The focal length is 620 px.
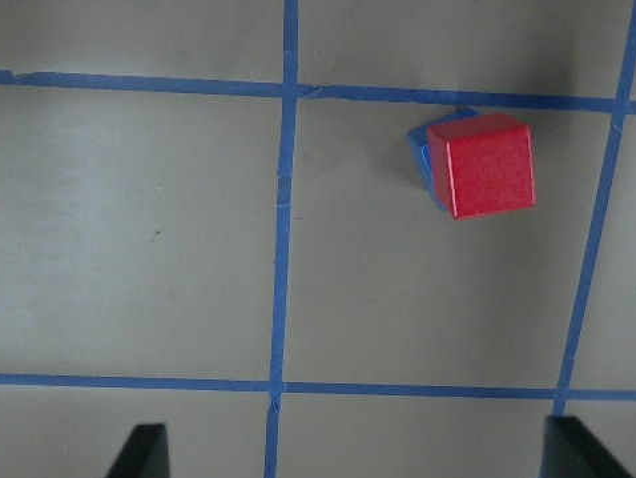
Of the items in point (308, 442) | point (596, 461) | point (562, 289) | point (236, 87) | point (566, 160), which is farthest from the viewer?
point (308, 442)

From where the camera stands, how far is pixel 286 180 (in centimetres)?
45.0

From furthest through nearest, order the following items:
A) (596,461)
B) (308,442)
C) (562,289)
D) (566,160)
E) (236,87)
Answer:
(308,442), (562,289), (566,160), (236,87), (596,461)

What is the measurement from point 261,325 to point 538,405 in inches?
9.52

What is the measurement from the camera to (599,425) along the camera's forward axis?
0.536 meters

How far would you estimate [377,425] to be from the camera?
526 mm

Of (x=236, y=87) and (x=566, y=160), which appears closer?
(x=236, y=87)

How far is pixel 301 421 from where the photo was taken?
52.1cm

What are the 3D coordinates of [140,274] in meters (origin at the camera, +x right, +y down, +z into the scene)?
(-0.135, 0.027, 0.470)

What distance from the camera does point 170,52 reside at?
41.5 centimetres

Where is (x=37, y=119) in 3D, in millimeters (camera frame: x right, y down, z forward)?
(-196, -84, 426)

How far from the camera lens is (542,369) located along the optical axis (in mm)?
515

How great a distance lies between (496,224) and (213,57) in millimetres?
241

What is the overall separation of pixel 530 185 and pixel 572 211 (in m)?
0.133

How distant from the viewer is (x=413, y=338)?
0.500m

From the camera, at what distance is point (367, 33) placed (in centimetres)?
41.7

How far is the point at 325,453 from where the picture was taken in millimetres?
533

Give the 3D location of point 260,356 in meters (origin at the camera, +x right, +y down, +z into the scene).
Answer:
(-0.046, 0.093, 0.498)

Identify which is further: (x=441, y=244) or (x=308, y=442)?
(x=308, y=442)

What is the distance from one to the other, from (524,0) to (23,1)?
0.336m

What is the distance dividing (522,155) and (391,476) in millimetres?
322

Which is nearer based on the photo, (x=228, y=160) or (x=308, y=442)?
(x=228, y=160)

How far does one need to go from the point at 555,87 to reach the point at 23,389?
469mm
